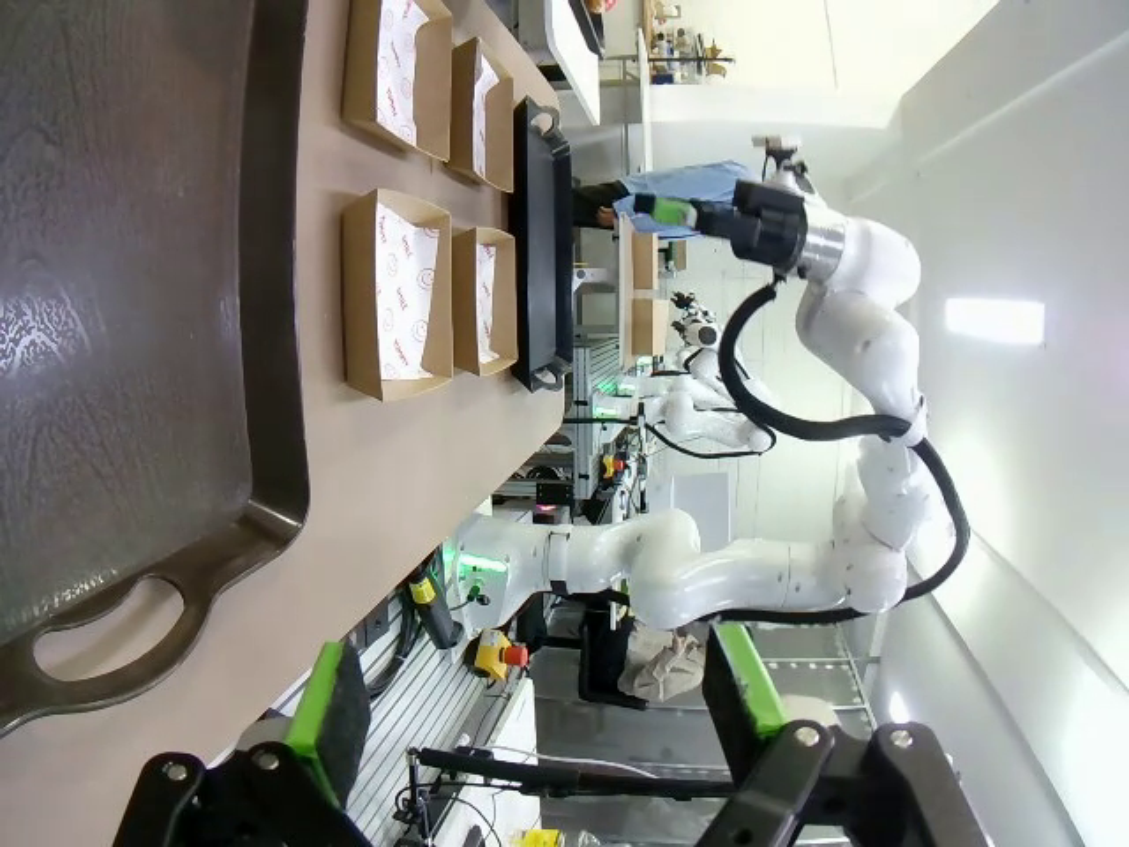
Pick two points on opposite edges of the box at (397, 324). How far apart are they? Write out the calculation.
True size ≈ 15.8 cm
Opposite edges: (395, 192), (399, 399)
Apparent size = √((399 - 395)² + (399 - 192)²) = 207 px
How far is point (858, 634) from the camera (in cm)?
445.8
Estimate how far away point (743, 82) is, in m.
4.106
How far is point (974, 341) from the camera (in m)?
2.936
